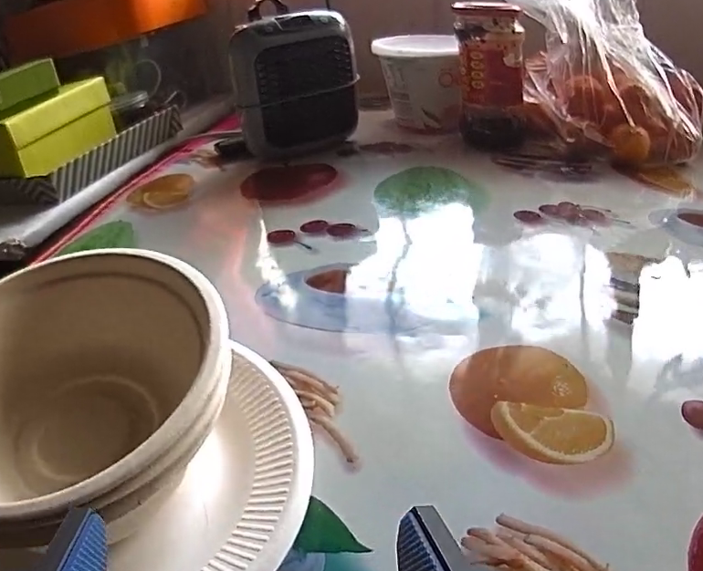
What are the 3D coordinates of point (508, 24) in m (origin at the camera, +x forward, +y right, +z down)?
(0.444, 0.145, -0.230)

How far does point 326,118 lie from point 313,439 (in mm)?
356

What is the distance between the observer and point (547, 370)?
25.2 cm

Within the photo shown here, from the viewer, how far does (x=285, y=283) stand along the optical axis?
0.336 meters

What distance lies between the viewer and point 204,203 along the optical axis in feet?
1.484

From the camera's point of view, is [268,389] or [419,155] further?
[419,155]

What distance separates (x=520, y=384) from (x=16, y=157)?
54.3cm

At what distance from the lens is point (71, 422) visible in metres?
0.202

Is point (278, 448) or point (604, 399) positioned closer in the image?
point (278, 448)

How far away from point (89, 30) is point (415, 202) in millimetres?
525

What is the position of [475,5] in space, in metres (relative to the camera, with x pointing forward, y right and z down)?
(0.447, 0.117, -0.248)

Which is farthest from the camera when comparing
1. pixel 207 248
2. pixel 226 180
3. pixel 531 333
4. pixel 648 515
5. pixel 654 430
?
pixel 226 180

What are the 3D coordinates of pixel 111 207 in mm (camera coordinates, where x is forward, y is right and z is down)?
(478, -214, -76)

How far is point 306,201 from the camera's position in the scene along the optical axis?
43.1cm

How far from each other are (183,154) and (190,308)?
43.9 cm

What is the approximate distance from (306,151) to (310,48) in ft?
0.330

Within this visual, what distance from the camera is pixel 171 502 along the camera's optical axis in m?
0.198

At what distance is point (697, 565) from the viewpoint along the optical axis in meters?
0.160

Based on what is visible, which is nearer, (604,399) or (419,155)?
(604,399)

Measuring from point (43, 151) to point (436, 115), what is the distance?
0.418 meters

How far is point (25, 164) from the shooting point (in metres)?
0.526

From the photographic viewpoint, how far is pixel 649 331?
27.0cm

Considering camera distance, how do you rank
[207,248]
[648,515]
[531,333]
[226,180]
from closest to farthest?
1. [648,515]
2. [531,333]
3. [207,248]
4. [226,180]
